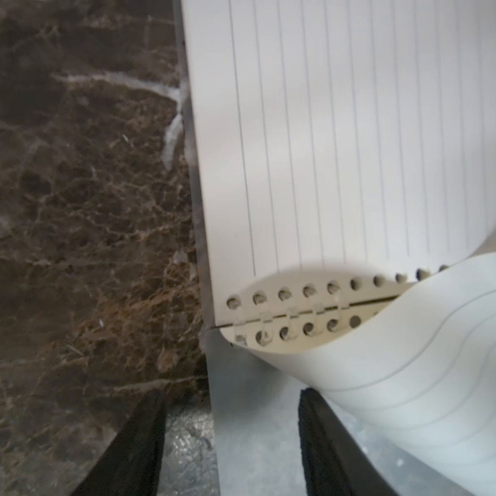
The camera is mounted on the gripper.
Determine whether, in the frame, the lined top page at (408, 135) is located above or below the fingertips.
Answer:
above
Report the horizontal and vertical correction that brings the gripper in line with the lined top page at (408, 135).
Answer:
7.0 centimeters to the right and 7.5 centimeters up
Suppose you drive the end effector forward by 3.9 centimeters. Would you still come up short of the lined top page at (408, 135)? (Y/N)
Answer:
Y
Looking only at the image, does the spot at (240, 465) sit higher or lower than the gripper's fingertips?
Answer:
lower
